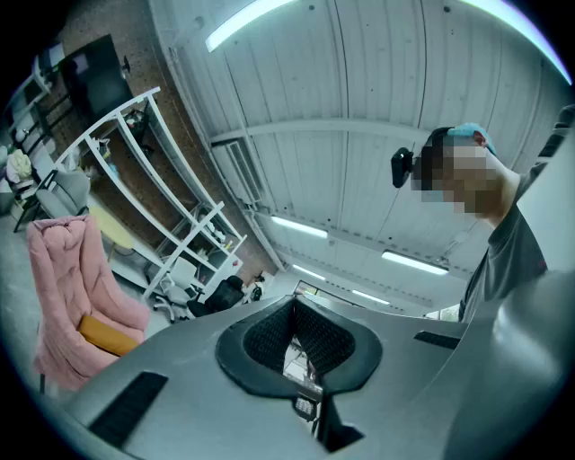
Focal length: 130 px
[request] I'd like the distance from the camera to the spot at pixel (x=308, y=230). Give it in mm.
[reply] Close to 2570mm.
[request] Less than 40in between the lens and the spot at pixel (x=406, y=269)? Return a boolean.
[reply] False
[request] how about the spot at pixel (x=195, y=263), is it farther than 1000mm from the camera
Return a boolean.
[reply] True
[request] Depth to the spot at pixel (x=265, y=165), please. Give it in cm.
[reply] Its depth is about 234.2cm.
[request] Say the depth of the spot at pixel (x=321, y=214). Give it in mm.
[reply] 2631mm.
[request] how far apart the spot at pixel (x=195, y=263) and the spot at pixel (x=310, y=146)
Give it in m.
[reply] Looks like 3.163m.
